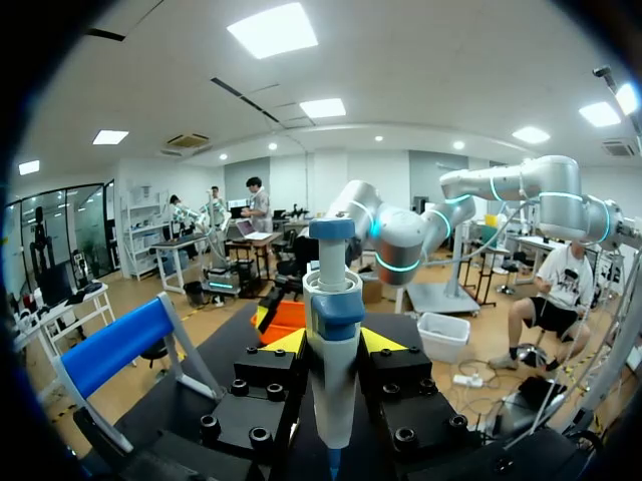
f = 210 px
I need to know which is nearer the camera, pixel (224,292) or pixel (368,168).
pixel (224,292)
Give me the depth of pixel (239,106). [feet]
7.5
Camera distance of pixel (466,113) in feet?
7.4
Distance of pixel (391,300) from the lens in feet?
8.2
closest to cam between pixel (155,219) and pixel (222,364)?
pixel (222,364)
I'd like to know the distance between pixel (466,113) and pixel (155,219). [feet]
20.6
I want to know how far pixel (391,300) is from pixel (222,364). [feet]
7.5
